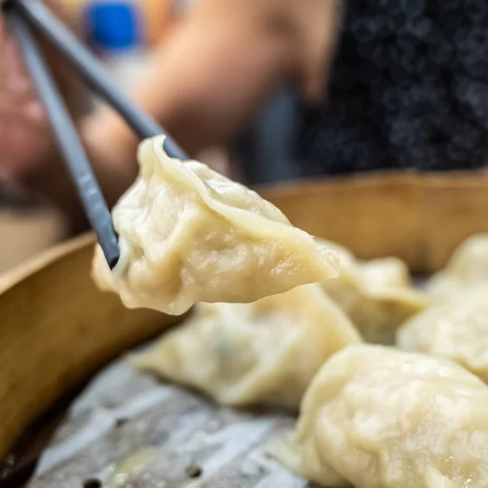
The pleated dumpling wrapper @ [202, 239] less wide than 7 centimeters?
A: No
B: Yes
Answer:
B
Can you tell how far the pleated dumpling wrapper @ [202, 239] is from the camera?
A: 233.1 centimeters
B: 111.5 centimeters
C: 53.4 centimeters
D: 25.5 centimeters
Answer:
D
